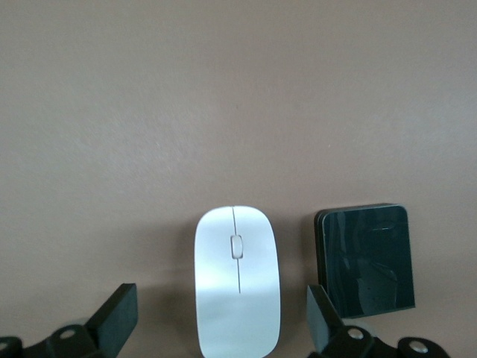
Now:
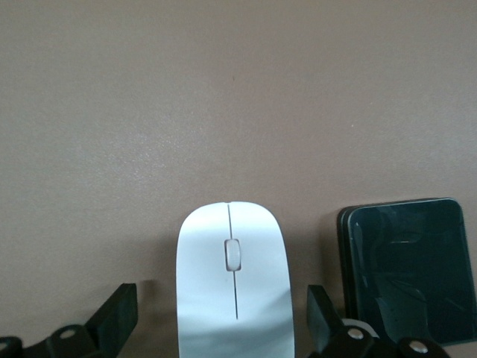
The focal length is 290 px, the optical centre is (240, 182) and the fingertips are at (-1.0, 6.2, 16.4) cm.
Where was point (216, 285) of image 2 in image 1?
[224, 268]
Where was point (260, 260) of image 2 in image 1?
[257, 251]
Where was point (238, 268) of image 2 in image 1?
[240, 256]
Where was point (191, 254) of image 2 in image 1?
[205, 245]
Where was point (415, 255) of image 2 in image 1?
[371, 246]
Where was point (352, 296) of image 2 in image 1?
[324, 277]
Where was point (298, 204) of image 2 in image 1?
[285, 207]
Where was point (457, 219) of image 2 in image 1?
[404, 221]
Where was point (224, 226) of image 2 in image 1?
[230, 225]
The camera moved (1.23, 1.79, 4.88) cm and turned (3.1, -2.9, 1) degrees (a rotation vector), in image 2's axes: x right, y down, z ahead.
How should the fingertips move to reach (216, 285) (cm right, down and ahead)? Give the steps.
In image 1: (224, 268)
Lens distortion: small
Corrected for the turn = (224, 268) rotated by (-3.1, 2.9, -1) degrees = (240, 285)
Parallax in x = 240 - 216 = 24 px
Pixels from centre = 240 - 240 = 0 px
Depth = (focal length × move right - pixels from centre × move ahead) / parallax = (290 × 1.23 - 0 × 4.88) / 24 = (356.7 - 0) / 24 = 356.7 / 24 = 14.9 cm
Right of the camera = (x - centre x) × depth / focal length = (216 - 240) × 14.9 / 290 = -1.2 cm
Down from the camera = (y - centre y) × depth / focal length = (285 - 182) × 14.9 / 290 = 5.3 cm
From the fingertips = (right, down, depth) - fingertips = (-1.2, 5.3, 14.9) - (-1.0, 6.2, 16.4) = (-0.2, -0.9, -1.5) cm
Would the fingertips close on that exact spot? maybe
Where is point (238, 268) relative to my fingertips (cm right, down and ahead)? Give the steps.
In image 1: (240, 256)
Lens distortion: small
Corrected for the turn = (240, 256) rotated by (-3.1, 2.9, -1) degrees = (256, 273)
Parallax in x = 256 - 238 = 18 px
Pixels from centre = 256 - 240 = 16 px
Depth = (focal length × move right - pixels from centre × move ahead) / parallax = (290 × 1.23 - 16 × 4.88) / 18 = (356.7 - 78.08) / 18 = 278.62 / 18 = 15.5 cm
Right of the camera = (x - centre x) × depth / focal length = (238 - 240) × 15.5 / 290 = -0.1 cm
Down from the camera = (y - centre y) × depth / focal length = (268 - 182) × 15.5 / 290 = 4.6 cm
From the fingertips = (right, down, depth) - fingertips = (-0.1, 4.6, 15.5) - (-1.0, 6.2, 16.4) = (0.9, -1.6, -0.9) cm
Would the fingertips close on that exact spot? maybe
